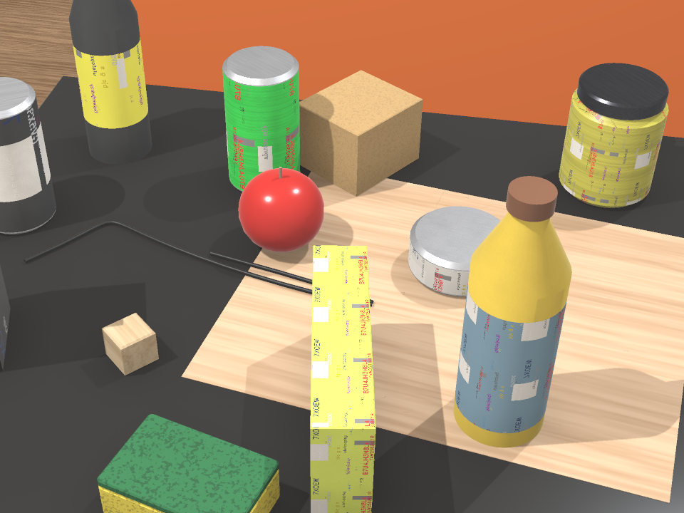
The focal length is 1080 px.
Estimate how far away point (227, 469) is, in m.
0.693
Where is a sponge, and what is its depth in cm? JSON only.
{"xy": [186, 474], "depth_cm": 69.0}
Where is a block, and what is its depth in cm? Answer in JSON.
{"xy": [130, 343], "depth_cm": 79.2}
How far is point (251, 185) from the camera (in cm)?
89.5
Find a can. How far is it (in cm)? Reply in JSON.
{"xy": [261, 112], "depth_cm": 92.5}
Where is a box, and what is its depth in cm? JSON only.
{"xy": [359, 132], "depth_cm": 95.0}
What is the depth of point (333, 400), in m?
0.668
